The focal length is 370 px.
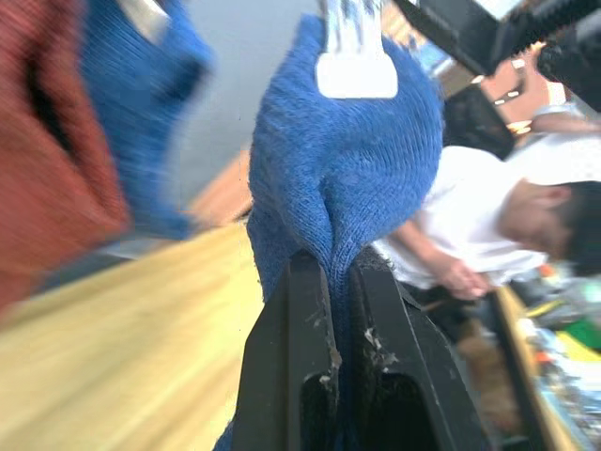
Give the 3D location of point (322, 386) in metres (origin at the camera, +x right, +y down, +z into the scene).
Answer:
(0.004, 0.025, 0.057)

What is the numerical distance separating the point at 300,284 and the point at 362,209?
2.7 cm

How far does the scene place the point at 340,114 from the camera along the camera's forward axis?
0.094 meters

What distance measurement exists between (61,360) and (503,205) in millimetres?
933

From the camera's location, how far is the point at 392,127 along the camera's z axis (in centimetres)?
9.7

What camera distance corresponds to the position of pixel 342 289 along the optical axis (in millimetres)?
79

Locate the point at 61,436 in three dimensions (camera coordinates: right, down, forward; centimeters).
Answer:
(-12.1, 11.1, 19.0)

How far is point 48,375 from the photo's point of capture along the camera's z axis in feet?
0.666

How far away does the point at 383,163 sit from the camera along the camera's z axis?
9.6 cm

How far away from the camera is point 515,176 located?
0.898 metres

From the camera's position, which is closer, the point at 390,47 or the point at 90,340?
the point at 390,47

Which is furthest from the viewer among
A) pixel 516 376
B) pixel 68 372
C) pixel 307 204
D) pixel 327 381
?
pixel 516 376

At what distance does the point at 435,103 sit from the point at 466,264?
90.1cm

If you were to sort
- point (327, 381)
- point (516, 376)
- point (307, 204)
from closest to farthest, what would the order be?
1. point (327, 381)
2. point (307, 204)
3. point (516, 376)

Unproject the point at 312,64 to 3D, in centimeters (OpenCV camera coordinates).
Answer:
(0.5, -4.3, 10.0)

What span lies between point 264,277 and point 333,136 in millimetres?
47

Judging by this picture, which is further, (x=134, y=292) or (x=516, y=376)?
(x=516, y=376)

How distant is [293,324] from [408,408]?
0.023m

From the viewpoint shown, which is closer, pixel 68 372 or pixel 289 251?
pixel 289 251

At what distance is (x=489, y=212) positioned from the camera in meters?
0.888

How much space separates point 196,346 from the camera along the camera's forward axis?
288mm

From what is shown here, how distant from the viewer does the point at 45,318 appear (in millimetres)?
218

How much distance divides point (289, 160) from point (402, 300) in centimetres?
4.2
